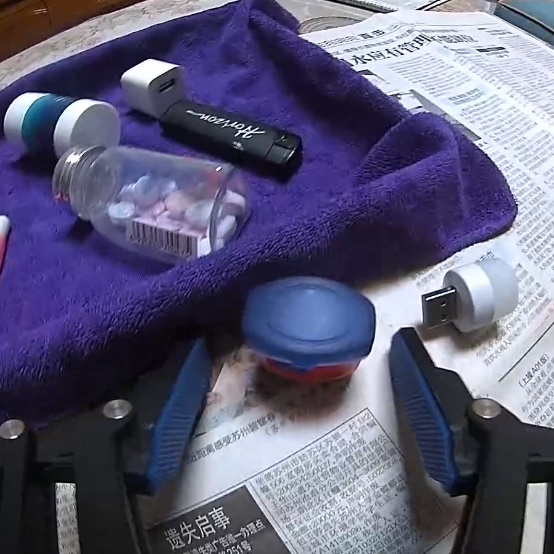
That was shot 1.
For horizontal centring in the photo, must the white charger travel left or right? right
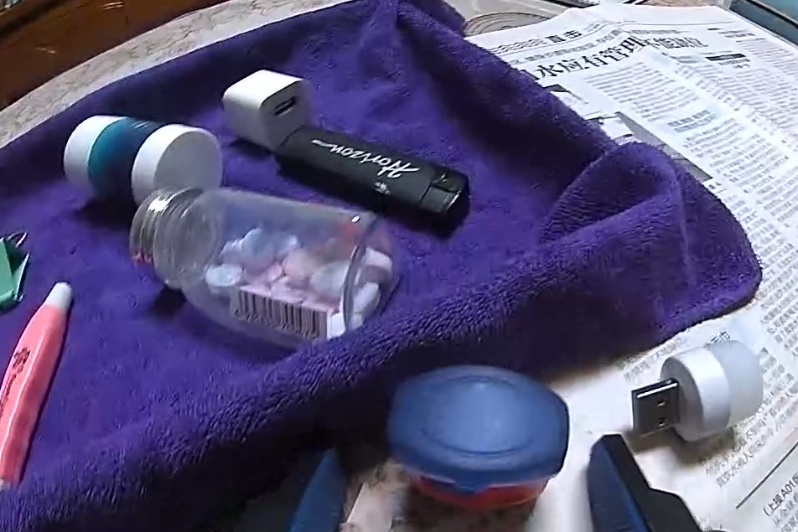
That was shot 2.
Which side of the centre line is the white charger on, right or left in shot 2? left
